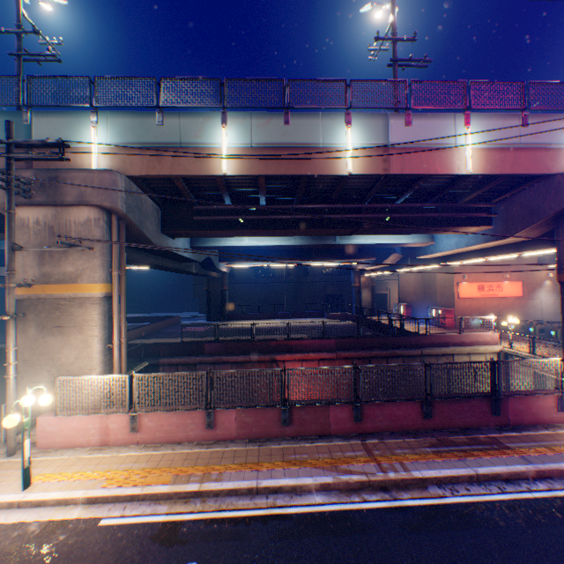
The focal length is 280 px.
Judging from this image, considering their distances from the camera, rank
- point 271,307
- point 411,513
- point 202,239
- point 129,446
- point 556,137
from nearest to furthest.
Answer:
point 411,513 < point 129,446 < point 556,137 < point 202,239 < point 271,307

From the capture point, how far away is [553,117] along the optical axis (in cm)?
1195

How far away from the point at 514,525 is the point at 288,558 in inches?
184

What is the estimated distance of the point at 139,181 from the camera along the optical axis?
12.0 m

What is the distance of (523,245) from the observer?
1509 centimetres

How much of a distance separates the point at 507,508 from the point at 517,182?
45.0ft

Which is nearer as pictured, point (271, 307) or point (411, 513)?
point (411, 513)

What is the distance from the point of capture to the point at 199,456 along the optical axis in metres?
8.12

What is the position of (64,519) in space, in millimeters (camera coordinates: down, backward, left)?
(5241, -6223, 4793)

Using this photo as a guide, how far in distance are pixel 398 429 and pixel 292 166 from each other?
33.7ft

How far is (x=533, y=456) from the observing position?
303 inches

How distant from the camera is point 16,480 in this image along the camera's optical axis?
7234 mm

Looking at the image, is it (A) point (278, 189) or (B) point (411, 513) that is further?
(A) point (278, 189)

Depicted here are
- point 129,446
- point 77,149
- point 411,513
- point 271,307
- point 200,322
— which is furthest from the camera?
point 271,307

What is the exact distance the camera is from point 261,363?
1945 cm

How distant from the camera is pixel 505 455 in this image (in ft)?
25.6

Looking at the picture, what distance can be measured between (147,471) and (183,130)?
1162 cm

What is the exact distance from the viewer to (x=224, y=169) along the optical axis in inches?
438

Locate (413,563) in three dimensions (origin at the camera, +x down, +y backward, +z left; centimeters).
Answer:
(505, -505, -236)

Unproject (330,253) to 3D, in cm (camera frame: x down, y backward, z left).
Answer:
(-322, -3169, -550)

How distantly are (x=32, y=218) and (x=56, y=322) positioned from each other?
12.5 ft

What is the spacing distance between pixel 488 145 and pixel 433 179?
228cm

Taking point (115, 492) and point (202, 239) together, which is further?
point (202, 239)
